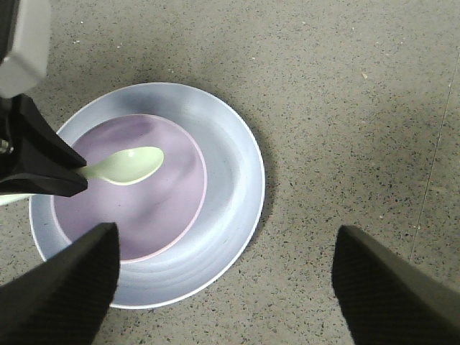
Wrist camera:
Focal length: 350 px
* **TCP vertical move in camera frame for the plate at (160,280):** Down.
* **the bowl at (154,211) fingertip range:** 23 cm.
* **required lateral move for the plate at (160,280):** Left.
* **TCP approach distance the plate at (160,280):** 15 cm.
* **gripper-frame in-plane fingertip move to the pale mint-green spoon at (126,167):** 9 cm to the left, 4 cm down.
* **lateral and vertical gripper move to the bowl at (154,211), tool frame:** 7 cm to the left, 10 cm down.
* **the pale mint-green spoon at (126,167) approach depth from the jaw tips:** 18 cm.
